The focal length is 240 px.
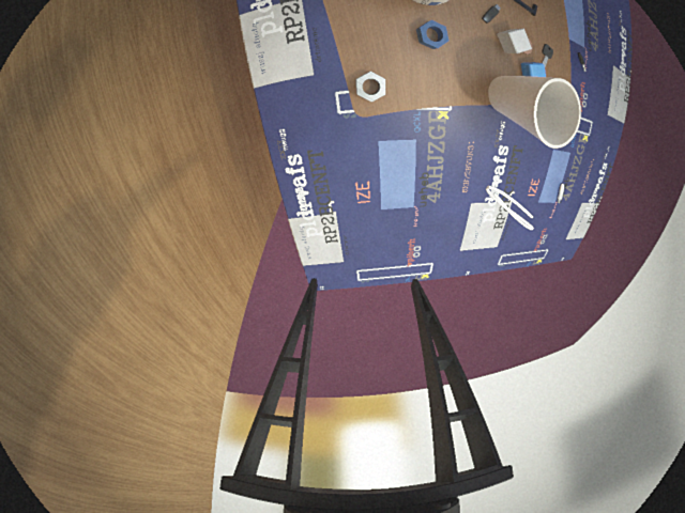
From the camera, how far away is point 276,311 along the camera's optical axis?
1.866 metres

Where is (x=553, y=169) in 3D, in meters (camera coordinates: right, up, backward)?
(0.370, 0.153, -0.290)

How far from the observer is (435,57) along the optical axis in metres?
0.205

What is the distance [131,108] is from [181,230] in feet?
0.630

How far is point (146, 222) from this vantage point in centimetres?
22.8

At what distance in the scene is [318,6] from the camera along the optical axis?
6.52 inches

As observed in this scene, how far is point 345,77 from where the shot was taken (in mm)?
230

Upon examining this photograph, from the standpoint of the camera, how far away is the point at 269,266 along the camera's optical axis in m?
1.515

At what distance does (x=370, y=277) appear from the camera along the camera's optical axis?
1.522ft

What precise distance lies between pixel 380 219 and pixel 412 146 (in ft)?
0.410

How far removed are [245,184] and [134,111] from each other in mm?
354

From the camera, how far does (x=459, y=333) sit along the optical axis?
223.9cm

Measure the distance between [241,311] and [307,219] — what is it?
25.2cm

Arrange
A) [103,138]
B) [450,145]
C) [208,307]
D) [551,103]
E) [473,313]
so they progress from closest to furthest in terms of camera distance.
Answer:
1. [103,138]
2. [551,103]
3. [450,145]
4. [208,307]
5. [473,313]

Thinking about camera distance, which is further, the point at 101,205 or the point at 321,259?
the point at 321,259

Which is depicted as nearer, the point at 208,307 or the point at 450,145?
the point at 450,145

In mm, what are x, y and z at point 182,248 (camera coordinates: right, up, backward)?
(-235, 12, -302)
